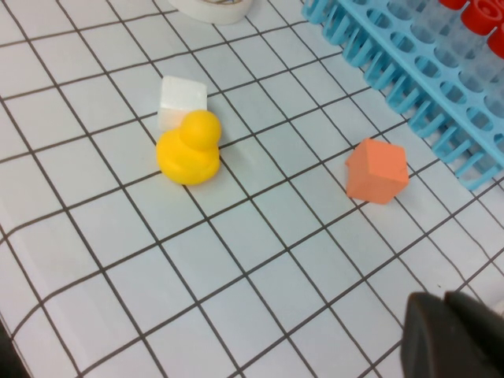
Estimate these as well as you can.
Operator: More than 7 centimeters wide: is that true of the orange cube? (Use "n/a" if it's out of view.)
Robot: No.
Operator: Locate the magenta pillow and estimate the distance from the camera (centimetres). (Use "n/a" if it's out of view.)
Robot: n/a
